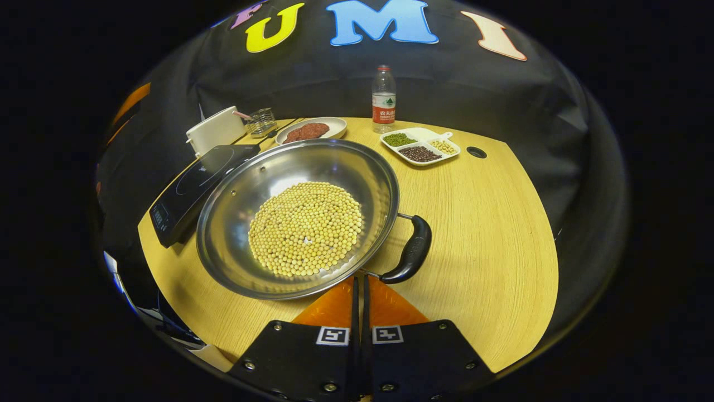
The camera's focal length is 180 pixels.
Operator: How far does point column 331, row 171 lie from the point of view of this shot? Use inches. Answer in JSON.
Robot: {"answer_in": 10.7}
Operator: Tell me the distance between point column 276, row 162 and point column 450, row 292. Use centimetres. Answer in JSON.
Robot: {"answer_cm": 32.5}
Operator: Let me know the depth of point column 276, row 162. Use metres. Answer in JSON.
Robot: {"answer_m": 0.268}
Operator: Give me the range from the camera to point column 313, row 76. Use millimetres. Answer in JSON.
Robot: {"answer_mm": 459}
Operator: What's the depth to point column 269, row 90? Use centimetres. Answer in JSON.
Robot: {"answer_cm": 52.6}
